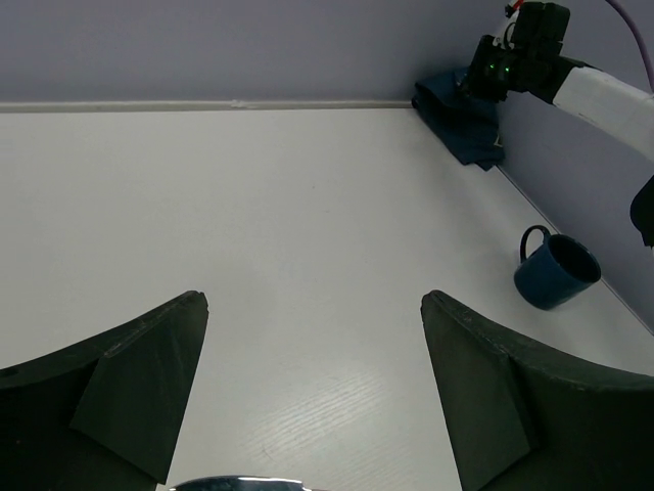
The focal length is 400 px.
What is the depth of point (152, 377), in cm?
10.5
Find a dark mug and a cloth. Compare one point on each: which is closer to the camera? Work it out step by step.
Dark mug: at (553, 281), depth ≈ 57.0 cm
Cloth: at (464, 122), depth ≈ 84.6 cm
Comparison: 57.0 < 84.6
Answer: dark mug
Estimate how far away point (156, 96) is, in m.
0.63
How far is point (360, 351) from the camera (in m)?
0.47
